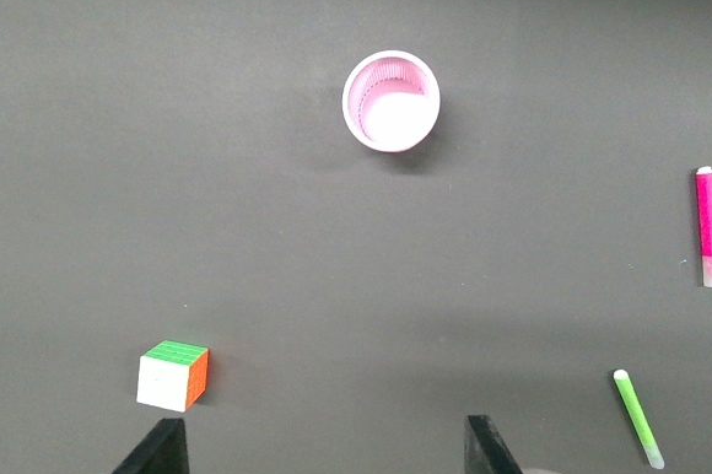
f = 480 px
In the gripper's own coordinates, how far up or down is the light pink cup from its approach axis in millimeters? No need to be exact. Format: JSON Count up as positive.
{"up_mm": 211}
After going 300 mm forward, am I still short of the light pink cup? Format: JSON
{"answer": true}
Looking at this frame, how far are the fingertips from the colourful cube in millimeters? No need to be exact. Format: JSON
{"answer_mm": 448}
